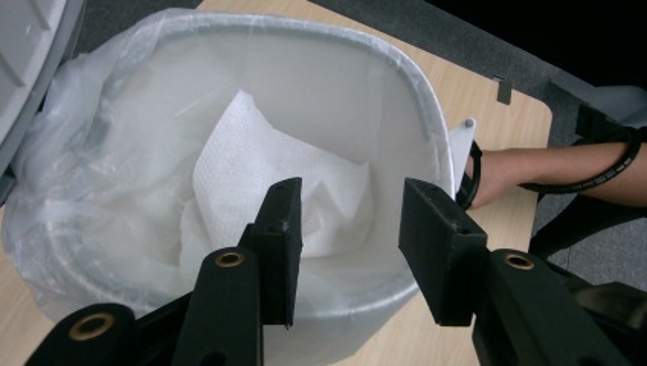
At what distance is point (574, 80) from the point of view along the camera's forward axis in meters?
1.407

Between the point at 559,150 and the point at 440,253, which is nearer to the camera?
the point at 440,253

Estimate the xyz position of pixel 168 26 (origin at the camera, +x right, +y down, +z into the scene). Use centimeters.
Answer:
(-9.6, -9.7, 20.3)

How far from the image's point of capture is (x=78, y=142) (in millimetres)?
159

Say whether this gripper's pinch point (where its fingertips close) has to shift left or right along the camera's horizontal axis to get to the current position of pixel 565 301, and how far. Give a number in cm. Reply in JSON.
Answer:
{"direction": "right", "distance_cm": 3.2}

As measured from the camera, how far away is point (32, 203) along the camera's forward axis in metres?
0.148

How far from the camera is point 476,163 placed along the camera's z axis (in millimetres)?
307

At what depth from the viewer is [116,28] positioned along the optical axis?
1339mm

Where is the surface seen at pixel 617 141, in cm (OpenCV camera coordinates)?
(35.8, -5.2, 40.1)

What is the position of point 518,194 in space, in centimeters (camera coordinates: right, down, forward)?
(27.4, 1.6, 46.5)

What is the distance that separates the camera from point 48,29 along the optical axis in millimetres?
156

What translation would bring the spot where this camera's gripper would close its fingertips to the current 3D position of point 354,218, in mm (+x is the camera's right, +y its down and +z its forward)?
(17, 23, 172)

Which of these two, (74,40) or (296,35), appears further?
(296,35)

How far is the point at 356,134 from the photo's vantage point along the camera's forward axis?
0.287 metres

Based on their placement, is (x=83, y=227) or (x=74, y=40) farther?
(x=74, y=40)

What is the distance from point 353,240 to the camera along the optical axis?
28.7 cm

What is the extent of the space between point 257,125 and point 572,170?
1.163ft

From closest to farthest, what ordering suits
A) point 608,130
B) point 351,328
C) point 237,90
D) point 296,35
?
point 351,328, point 296,35, point 237,90, point 608,130

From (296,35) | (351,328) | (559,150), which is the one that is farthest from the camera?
(559,150)

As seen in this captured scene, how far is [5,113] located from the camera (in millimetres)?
138

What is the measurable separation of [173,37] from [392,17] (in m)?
1.516

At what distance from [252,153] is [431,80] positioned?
0.388 m

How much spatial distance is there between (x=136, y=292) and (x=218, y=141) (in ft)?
0.379

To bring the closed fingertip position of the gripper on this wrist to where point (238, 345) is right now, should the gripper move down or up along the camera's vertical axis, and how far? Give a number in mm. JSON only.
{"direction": "down", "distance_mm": 16}

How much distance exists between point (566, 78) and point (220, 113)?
1673 mm

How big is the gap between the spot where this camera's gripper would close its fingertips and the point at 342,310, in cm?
5.9
